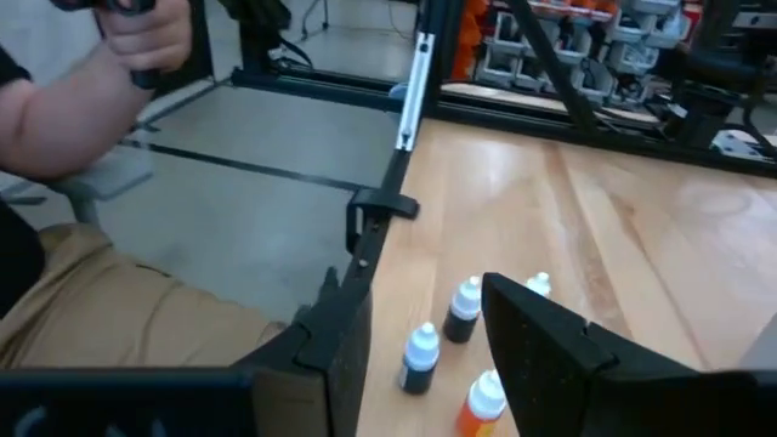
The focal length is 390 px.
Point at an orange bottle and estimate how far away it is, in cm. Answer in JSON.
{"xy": [481, 412], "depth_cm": 18.7}
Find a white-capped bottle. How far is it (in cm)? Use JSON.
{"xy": [421, 347], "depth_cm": 20.0}
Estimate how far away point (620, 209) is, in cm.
40.8
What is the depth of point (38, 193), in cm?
153.0
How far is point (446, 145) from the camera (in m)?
0.484
